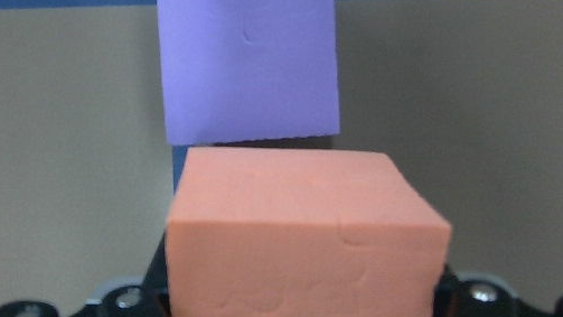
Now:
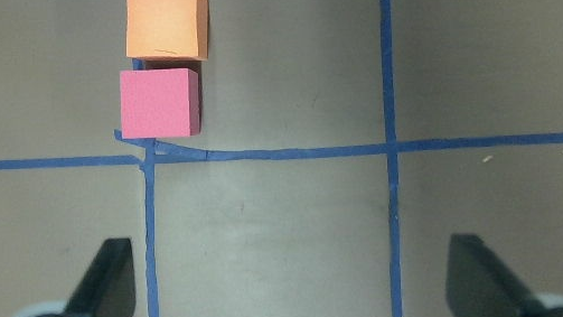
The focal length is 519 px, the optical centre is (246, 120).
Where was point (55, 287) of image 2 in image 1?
out of view
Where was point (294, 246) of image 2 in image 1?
out of view
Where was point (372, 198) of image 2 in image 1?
out of view
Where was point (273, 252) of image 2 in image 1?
out of view
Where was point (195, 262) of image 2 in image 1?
out of view
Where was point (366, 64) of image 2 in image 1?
out of view
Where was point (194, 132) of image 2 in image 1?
out of view
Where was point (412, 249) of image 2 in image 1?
out of view
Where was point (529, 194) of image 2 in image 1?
out of view
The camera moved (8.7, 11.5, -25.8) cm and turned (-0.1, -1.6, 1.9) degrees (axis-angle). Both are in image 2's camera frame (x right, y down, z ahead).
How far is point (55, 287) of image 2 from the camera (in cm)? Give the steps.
Match in image 1: out of view, so can't triangulate
Estimated depth ≈ 49.9 cm
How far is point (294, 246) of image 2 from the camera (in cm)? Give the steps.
Match in image 1: out of view, so can't triangulate
Estimated depth ≈ 48.8 cm
